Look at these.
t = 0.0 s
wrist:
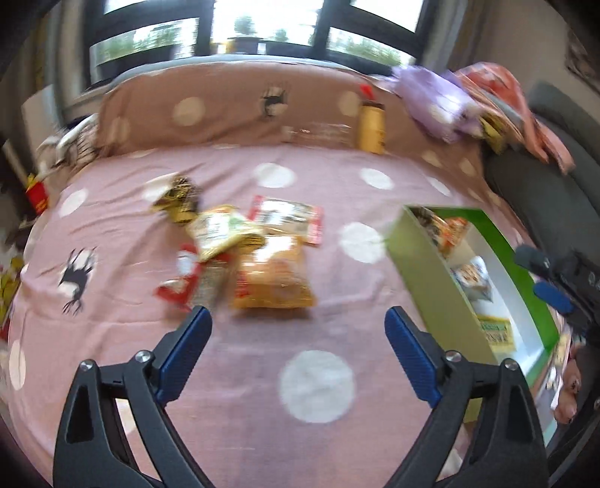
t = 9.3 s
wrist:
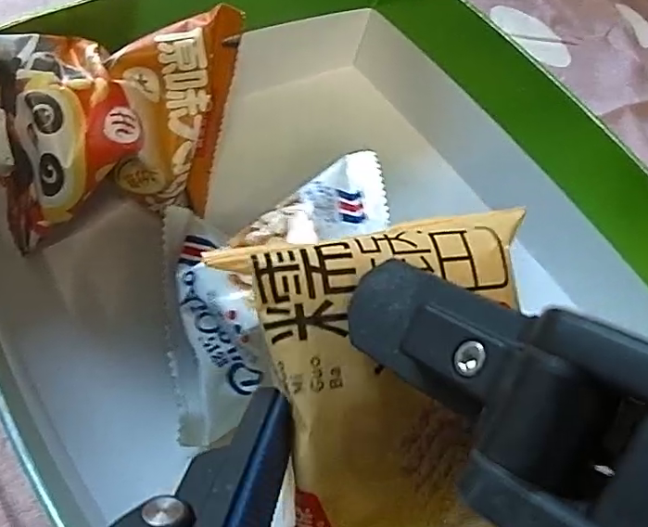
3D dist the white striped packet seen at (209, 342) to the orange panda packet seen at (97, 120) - 2.6 inches
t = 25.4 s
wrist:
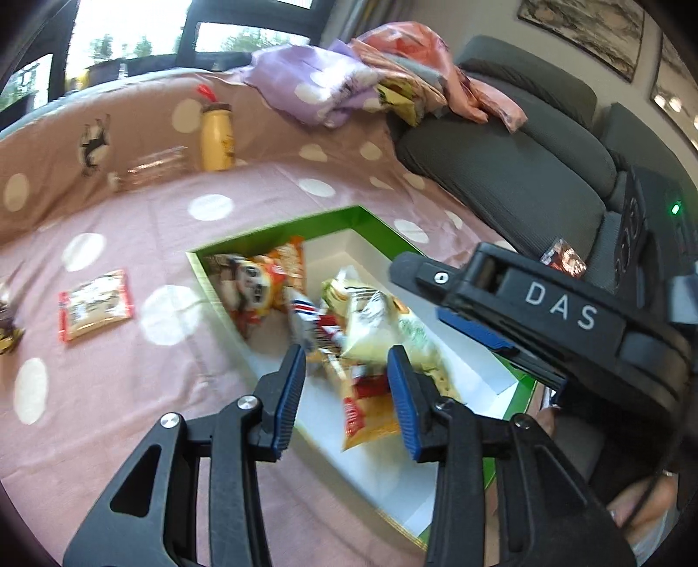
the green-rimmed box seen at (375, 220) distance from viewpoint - 11.4 inches
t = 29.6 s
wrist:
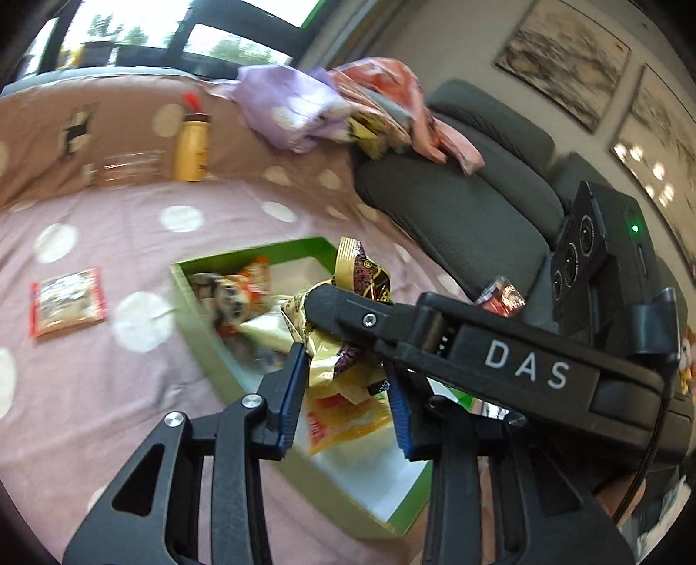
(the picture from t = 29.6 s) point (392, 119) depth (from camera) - 25.4 inches
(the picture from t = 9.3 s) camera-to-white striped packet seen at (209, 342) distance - 5.5 inches
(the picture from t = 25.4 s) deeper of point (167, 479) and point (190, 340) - Point (190, 340)
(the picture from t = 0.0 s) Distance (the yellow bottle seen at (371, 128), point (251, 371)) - 21.8 inches
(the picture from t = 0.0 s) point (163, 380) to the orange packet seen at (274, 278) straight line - 6.1 inches
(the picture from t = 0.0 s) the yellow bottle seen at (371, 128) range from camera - 19.4 inches
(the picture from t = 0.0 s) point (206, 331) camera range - 3.9 inches
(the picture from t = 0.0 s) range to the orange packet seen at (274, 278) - 8.3 inches
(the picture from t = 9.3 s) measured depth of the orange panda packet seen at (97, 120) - 5.6 inches
